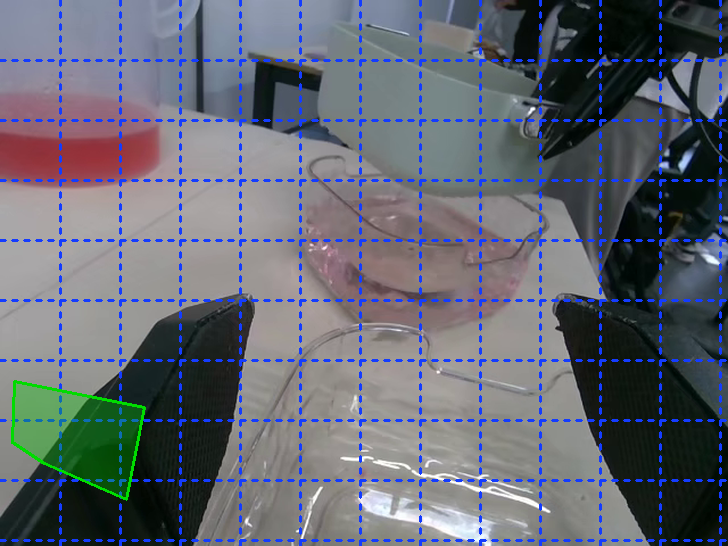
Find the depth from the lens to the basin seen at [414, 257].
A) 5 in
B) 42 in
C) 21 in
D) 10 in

D)

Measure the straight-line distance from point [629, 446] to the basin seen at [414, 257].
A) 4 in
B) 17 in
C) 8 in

C)

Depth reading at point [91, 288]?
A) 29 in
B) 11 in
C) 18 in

B)

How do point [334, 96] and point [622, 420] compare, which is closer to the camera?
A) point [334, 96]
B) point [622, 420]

B)

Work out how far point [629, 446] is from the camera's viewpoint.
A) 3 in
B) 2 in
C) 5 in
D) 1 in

A)

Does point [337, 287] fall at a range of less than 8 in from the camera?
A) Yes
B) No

B)

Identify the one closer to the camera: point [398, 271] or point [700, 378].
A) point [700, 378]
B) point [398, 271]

A)

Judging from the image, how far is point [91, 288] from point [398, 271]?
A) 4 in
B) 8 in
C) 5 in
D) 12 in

B)

